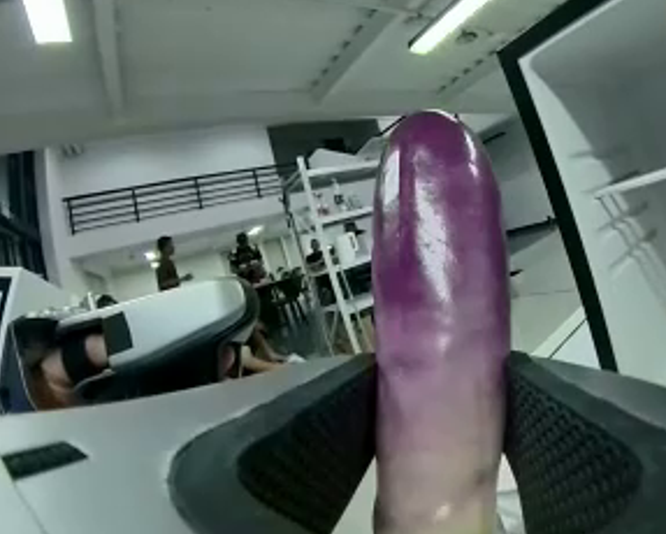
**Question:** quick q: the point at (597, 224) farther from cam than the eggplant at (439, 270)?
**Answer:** yes

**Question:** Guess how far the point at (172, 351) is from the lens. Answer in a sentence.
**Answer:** It's roughly 7.1 inches from the lens.

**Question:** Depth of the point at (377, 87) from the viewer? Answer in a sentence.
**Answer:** It's about 146.8 inches away.

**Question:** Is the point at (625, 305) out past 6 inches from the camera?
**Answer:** yes

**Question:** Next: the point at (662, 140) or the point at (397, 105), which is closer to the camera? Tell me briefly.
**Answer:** Looks like the point at (662, 140).

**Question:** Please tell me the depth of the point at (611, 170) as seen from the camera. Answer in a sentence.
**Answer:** The point at (611, 170) sits about 11.8 inches away.

